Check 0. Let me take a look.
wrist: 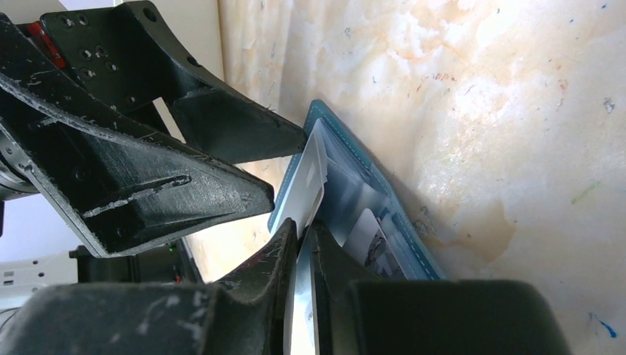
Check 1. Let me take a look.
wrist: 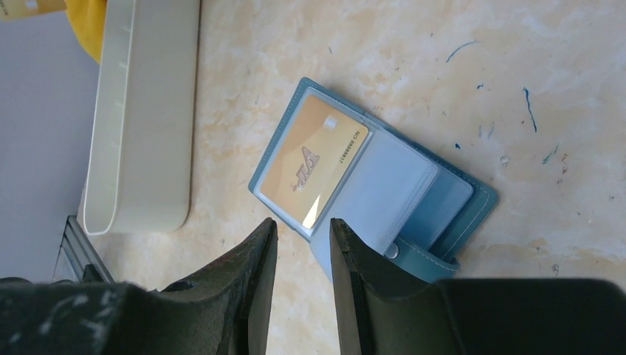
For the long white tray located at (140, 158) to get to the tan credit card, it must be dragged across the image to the right.
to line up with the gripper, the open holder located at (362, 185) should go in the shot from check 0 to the left.
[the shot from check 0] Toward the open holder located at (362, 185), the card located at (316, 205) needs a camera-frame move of 0.021 m to the right, 0.010 m up and 0.003 m back.
